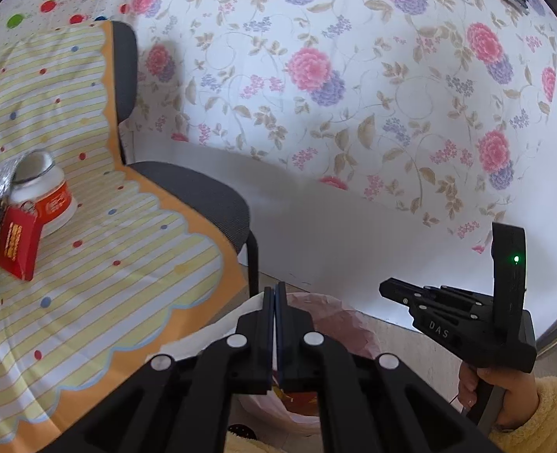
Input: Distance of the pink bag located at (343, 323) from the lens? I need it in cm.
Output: 46.6 centimeters.
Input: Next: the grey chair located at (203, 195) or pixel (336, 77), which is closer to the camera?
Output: The grey chair located at (203, 195).
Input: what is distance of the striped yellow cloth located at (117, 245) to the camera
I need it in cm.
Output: 24.0 centimeters.
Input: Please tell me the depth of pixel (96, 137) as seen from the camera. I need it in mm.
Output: 352 millimeters.
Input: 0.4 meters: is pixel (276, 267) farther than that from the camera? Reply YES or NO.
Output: YES.
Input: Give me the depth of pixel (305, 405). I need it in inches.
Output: 15.7 inches.
